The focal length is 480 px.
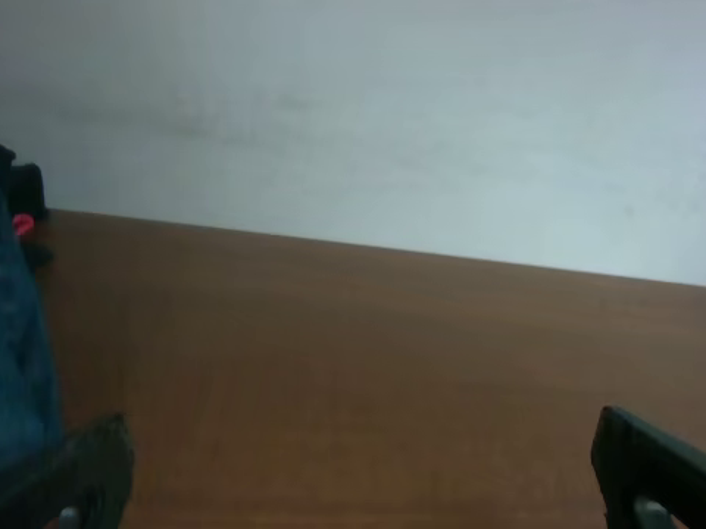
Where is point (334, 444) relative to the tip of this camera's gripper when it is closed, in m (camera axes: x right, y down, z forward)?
(-0.014, 0.093, 0.241)

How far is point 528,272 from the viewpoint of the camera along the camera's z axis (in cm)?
63.6

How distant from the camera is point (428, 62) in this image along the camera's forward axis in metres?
0.530

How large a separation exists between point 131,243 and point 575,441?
1.620ft

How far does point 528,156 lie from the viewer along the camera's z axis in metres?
0.583

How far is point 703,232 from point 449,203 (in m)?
0.363

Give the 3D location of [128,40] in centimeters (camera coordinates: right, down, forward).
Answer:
(-24.0, -24.0, 51.4)

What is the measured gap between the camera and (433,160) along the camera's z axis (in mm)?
584

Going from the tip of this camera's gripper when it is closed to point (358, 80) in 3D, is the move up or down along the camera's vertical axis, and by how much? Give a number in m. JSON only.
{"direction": "up", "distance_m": 0.242}

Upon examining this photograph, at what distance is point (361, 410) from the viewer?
1.209 ft

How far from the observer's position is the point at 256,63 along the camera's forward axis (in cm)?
52.8

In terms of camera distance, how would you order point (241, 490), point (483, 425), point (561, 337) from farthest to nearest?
1. point (561, 337)
2. point (483, 425)
3. point (241, 490)

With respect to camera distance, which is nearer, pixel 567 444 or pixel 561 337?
pixel 567 444

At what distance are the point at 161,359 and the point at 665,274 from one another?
2.208 feet

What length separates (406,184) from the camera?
23.54 inches

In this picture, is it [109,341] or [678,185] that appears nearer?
[109,341]

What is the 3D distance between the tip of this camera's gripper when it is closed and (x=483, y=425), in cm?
31.0

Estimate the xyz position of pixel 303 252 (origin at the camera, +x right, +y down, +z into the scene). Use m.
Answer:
(-0.060, -0.015, 0.593)

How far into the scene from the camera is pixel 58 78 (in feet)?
1.741

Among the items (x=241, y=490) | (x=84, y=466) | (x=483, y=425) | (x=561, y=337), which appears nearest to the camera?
(x=84, y=466)

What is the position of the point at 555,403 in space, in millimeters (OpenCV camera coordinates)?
(176, 121, 408)

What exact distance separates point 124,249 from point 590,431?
19.57 inches

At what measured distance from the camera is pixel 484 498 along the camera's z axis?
12.34 inches

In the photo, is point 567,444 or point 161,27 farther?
point 161,27

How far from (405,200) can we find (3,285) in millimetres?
422

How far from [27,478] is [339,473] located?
0.892ft

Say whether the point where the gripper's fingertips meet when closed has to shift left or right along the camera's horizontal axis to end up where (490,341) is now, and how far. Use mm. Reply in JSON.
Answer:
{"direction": "right", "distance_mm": 138}
